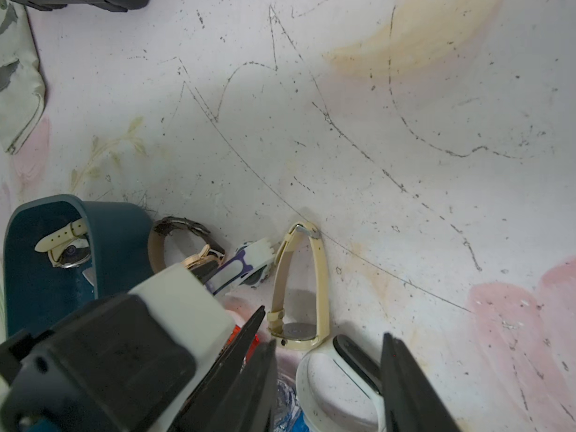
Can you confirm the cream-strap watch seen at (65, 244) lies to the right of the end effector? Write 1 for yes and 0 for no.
0
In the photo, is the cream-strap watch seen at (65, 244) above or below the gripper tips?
above
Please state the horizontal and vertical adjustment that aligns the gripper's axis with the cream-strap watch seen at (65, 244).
10.3 inches left, 4.2 inches down
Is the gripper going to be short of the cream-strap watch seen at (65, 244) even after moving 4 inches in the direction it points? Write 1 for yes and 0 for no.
1
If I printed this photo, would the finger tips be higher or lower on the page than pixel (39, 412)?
higher
